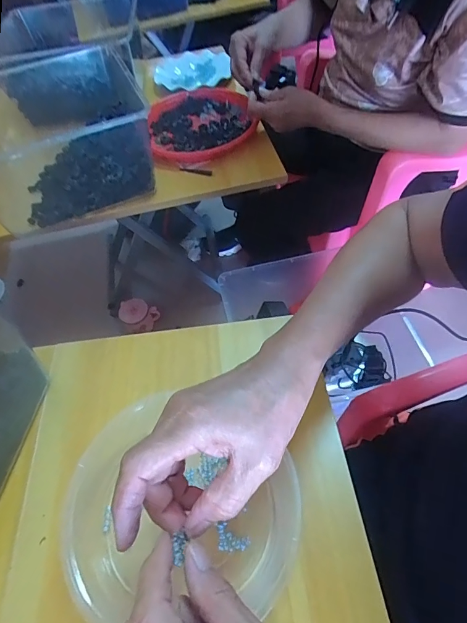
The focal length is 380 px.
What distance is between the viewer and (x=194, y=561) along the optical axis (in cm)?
21.6

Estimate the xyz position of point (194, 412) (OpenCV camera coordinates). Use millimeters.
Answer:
(-22, 58, 218)

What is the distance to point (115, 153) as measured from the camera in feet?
2.163

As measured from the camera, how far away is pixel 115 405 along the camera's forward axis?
0.403 meters

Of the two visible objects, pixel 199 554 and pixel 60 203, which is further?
pixel 60 203

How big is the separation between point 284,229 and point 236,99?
30.4 centimetres

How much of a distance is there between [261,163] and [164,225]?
59.0 centimetres

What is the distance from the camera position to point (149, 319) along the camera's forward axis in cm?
104.0

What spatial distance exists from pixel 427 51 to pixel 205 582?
73.3cm

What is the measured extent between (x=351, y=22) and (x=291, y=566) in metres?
0.859

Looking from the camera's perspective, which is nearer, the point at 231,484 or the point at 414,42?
the point at 231,484

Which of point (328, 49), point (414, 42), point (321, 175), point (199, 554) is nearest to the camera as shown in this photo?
point (199, 554)

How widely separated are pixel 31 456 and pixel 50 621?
0.137 m

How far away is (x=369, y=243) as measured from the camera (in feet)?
1.112

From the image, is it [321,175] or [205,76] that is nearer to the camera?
[321,175]

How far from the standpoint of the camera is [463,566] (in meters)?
0.322

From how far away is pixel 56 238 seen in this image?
1.199 metres

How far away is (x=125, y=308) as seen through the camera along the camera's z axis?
1.020 meters

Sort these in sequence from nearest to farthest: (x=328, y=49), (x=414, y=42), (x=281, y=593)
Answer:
(x=281, y=593) < (x=414, y=42) < (x=328, y=49)

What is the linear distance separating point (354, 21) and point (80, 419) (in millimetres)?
808

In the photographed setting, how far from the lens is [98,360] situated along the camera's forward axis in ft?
1.413

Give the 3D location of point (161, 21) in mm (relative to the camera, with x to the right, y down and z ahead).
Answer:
(-264, -1063, 1392)

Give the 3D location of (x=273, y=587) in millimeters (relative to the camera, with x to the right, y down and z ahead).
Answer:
(32, 218, 300)
